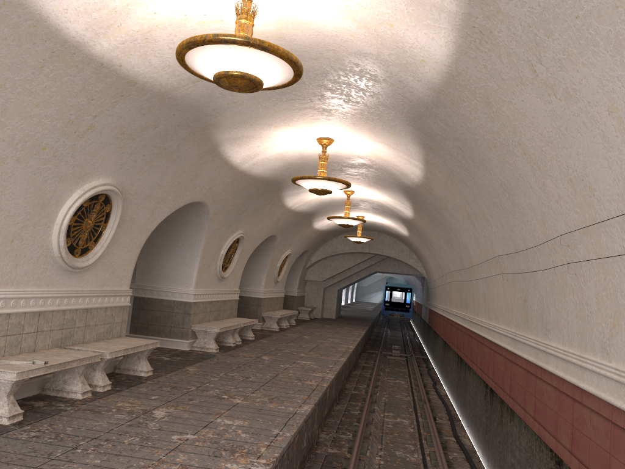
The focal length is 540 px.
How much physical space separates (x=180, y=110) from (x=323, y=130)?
262cm

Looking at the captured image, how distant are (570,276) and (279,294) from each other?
50.6ft

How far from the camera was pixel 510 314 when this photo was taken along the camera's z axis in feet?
22.9

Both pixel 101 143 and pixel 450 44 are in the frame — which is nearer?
pixel 450 44

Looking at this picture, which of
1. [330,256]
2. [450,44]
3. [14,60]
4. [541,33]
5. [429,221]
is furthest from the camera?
[330,256]

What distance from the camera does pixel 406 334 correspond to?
31902mm

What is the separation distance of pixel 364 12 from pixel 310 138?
4.59m

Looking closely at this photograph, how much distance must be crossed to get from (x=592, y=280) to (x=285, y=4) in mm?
3395

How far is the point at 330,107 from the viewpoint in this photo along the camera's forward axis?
7.43 meters

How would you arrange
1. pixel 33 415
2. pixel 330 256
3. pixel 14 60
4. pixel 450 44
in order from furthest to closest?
1. pixel 330 256
2. pixel 33 415
3. pixel 14 60
4. pixel 450 44

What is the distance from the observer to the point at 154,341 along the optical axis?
809 centimetres

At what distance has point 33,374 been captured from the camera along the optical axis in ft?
17.6

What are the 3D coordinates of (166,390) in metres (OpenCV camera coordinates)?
(-1.94, 2.07, 7.18)

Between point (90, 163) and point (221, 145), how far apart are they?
7.83 feet

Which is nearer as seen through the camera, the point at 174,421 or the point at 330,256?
the point at 174,421

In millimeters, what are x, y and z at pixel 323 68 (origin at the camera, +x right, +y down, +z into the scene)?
(127, -1865, 6091)

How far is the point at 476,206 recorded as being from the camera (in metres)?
7.29

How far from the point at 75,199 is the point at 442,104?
4.29 m

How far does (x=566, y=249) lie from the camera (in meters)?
4.49

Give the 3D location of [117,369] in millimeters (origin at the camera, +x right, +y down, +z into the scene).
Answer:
(-2895, 2007, 8035)

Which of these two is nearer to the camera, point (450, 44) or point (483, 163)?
point (450, 44)

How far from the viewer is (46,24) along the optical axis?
4366 mm

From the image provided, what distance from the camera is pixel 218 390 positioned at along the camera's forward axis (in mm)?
7476
